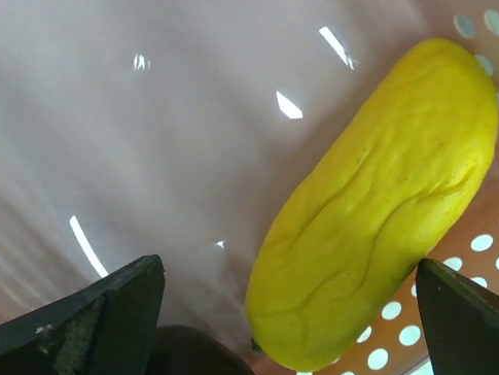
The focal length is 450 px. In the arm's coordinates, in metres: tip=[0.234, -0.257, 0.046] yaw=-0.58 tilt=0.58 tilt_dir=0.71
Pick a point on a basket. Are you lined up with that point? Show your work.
Basket: at (4, 202)
Going straight down, the gripper lands at: (286, 271)
Offset right in the picture: about -0.096 m
Offset up in the picture: about 0.019 m
Picture right, in the arm's axes = (cos(yaw), sin(yaw)) = (cos(-0.58), sin(-0.58)) = (0.836, -0.548)
Picture up, in the arm's axes = (-sin(yaw), cos(yaw)) = (0.548, 0.836)
Move = offset right * picture right + offset up * picture up = -0.096 * (0.836, -0.548) + 0.019 * (0.548, 0.836) = (-0.070, 0.068) m
Target = tip + move = (0.234, -0.257) + (-0.070, 0.068) = (0.164, -0.189) m
Distance to move = sqrt((-0.070)^2 + 0.068^2) = 0.098 m
Lined up (within 0.02 m)? 0.098 >= 0.02, so no
